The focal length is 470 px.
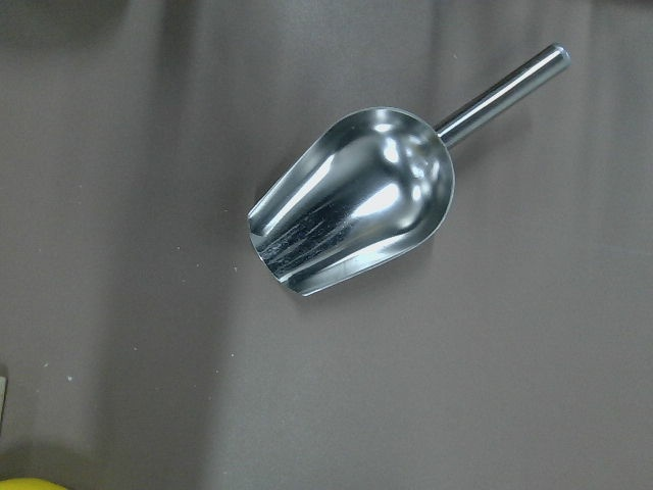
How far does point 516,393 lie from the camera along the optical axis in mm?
355

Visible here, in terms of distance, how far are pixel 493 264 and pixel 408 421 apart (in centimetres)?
13.3

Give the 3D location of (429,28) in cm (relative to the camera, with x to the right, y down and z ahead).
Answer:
(7.5, -16.0, 35.1)

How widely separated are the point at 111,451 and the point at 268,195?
220 mm

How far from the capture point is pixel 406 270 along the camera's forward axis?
35.1cm

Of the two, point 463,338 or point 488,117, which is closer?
point 488,117

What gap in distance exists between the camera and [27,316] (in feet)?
1.12

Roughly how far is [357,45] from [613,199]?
0.739 ft

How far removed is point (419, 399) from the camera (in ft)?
1.16

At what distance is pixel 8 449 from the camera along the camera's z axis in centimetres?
34.1

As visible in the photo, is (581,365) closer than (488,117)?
No

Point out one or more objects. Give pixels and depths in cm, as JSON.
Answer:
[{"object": "metal scoop", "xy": [353, 213], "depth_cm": 32.6}]

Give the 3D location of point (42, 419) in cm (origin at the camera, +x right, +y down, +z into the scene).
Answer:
(-20.7, 12.8, 34.1)

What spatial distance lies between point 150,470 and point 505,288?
0.967 ft

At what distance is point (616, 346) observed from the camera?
0.36 meters

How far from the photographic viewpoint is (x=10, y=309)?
13.39 inches

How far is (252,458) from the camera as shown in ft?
1.14
